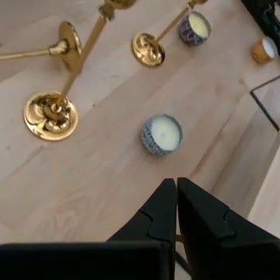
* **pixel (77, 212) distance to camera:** 32.1cm
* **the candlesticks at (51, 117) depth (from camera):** 32.6cm
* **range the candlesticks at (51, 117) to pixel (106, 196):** 12.7cm
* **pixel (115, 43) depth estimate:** 41.3cm
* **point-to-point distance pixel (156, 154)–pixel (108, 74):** 14.5cm
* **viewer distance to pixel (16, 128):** 31.1cm
